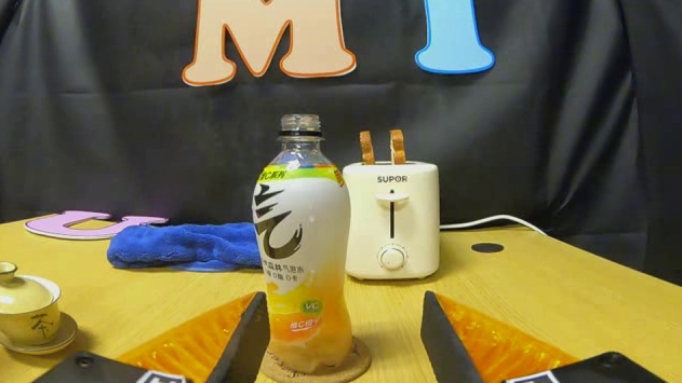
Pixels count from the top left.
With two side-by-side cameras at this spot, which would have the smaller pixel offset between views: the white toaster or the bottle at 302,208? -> The white toaster
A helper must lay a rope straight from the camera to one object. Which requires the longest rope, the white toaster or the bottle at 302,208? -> The white toaster
